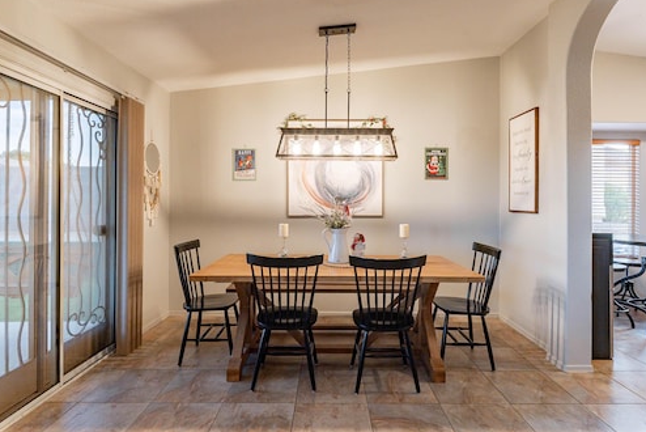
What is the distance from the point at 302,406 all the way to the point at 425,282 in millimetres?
1158

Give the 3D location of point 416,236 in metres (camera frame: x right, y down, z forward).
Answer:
(1.04, 0.22, 4.48)

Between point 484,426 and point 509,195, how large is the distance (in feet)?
8.10

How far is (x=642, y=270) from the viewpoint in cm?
421

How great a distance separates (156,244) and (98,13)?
2.30 meters

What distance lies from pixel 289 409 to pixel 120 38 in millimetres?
2933

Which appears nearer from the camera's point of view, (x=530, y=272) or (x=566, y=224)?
(x=566, y=224)

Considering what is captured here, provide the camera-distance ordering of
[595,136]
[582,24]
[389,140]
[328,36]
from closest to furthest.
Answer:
[582,24]
[328,36]
[389,140]
[595,136]

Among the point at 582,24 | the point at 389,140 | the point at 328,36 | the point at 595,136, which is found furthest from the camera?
the point at 595,136

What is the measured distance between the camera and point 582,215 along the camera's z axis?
2.95m

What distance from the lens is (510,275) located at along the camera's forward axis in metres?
4.15

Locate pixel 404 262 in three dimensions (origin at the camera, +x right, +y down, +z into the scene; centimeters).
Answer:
(55, 30, 269)

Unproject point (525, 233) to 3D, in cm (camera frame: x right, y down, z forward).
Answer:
(193, 16, 379)

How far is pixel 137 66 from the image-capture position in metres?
3.77

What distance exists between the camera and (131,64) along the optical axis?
3730mm

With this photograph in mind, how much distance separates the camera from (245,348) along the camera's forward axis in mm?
3224

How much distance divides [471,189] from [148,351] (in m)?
3.55

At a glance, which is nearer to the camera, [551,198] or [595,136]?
[551,198]

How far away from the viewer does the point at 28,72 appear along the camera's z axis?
2543 millimetres

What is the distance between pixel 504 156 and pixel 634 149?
7.00 ft

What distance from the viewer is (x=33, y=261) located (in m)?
2.70

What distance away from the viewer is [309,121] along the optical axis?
4489 mm
